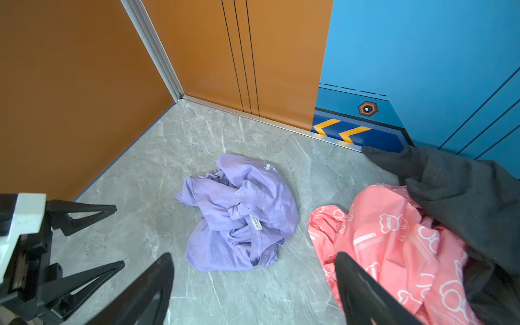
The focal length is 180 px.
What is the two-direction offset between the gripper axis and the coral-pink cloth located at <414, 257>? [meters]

Aligning the claw with the coral-pink cloth located at <414, 257> in gripper coordinates takes 0.222 meters to the right and 0.140 meters down.

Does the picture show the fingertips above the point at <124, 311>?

Yes.

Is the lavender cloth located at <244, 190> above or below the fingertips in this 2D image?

In the 2D image, the lavender cloth located at <244, 190> is above the fingertips.

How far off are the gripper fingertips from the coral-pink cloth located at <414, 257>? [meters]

The coral-pink cloth located at <414, 257> is 0.281 meters away.

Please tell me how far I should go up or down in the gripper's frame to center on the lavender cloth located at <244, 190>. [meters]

The gripper's vertical error to the lavender cloth located at <244, 190>, expressed in its own frame, is 0.165 meters down.

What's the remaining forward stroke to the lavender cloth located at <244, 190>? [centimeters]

28.2 centimeters more.

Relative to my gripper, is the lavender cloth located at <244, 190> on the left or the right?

That's left.

